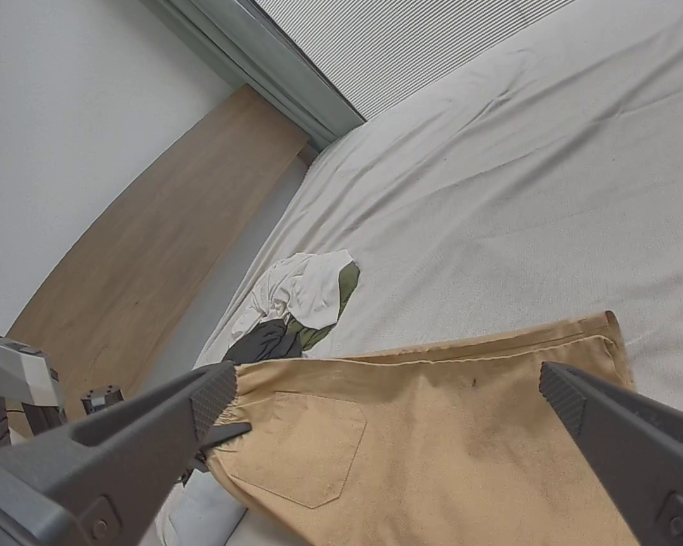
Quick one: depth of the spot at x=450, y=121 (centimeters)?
67.8 centimeters
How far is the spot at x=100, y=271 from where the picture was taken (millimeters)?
881 millimeters
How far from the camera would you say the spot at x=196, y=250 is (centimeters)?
106.6 centimeters
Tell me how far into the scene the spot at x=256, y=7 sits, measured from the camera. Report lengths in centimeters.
107.8 centimeters
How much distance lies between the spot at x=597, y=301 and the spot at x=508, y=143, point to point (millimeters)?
330 millimeters
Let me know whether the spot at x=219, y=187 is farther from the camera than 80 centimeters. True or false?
true
